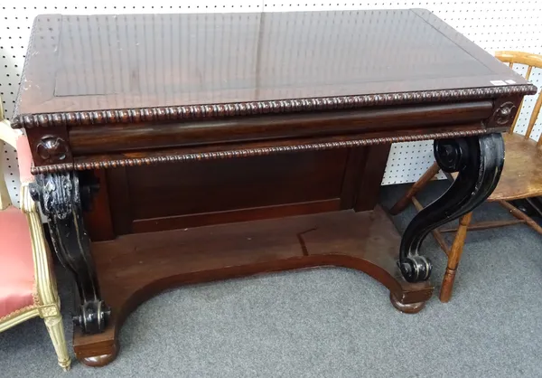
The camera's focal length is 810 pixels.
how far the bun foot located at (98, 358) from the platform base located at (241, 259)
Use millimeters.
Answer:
Close to 510 millimeters.
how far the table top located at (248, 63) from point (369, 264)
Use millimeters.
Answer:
Close to 842 millimeters.
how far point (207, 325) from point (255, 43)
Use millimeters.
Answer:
Close to 822 millimeters.
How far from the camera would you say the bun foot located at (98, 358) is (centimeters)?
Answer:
Maybe 216 centimeters.
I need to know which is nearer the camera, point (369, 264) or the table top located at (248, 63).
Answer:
That would be the table top located at (248, 63).
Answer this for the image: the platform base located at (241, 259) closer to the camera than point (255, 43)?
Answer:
no
